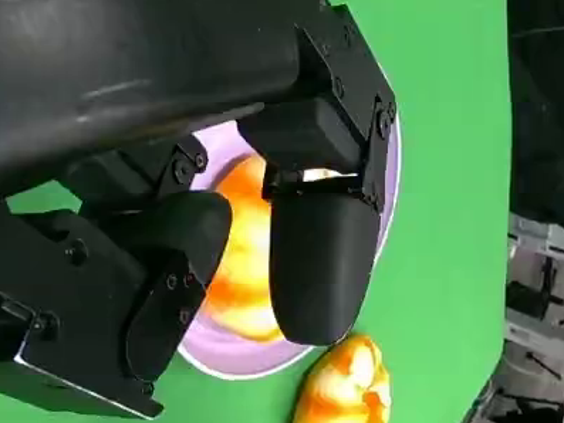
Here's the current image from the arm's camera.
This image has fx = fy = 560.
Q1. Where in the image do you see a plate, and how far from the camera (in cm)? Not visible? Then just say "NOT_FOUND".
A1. <219, 352>, 30.6 centimetres

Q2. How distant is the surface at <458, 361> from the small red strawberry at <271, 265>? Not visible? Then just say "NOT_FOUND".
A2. NOT_FOUND

